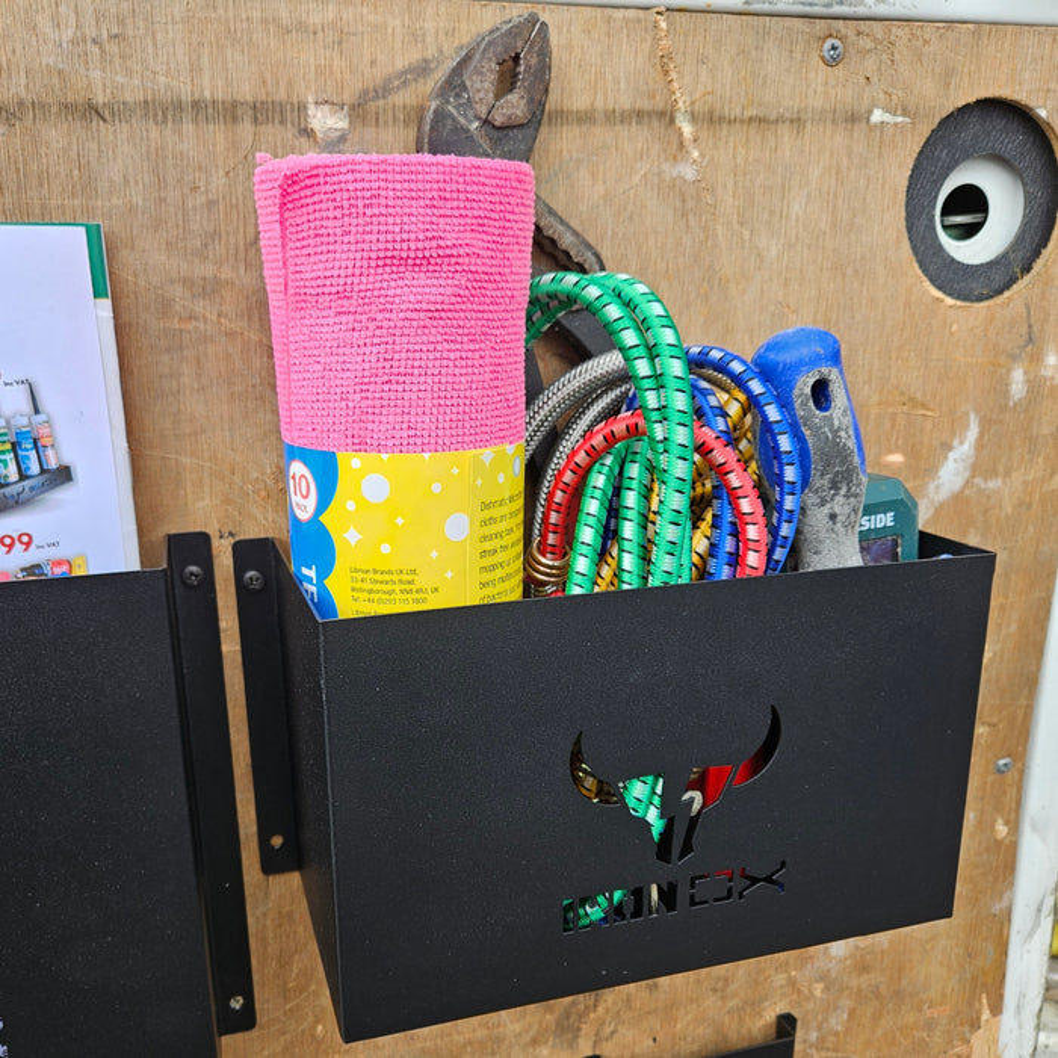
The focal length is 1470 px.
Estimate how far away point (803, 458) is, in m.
0.642
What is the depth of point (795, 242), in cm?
78.4
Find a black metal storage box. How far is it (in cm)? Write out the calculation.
Position in the image: (641, 697)
Opposite edges: (260, 818), (974, 721)
Size in the image = sqrt((974 - 260)**2 + (818 - 721)**2) = 721 px
Real size ~ 31.4 cm
Depth = focal length * real size / size in the image = 1470 * 31.4 / 721 = 64.0 cm
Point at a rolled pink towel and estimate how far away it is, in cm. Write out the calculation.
Position in the image: (399, 372)
Opposite edges: (390, 159), (408, 608)
Size in the image = sqrt((408 - 390)**2 + (608 - 159)**2) = 449 px
Real size ~ 18.3 cm
Depth = focal length * real size / size in the image = 1470 * 18.3 / 449 = 59.9 cm
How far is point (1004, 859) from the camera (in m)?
0.936
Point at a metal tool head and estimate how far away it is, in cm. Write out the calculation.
Position in the image: (491, 94)
Opposite edges: (446, 153), (546, 23)
Size in the image = sqrt((546 - 446)**2 + (153 - 23)**2) = 164 px
Real size ~ 7.8 cm
Depth = focal length * real size / size in the image = 1470 * 7.8 / 164 = 69.9 cm
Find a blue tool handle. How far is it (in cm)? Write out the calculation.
Position in the image: (819, 445)
Opposite edges: (801, 327), (838, 566)
Size in the image = sqrt((838 - 801)**2 + (566 - 327)**2) = 242 px
Real size ~ 10.6 cm
Depth = focal length * real size / size in the image = 1470 * 10.6 / 242 = 64.4 cm
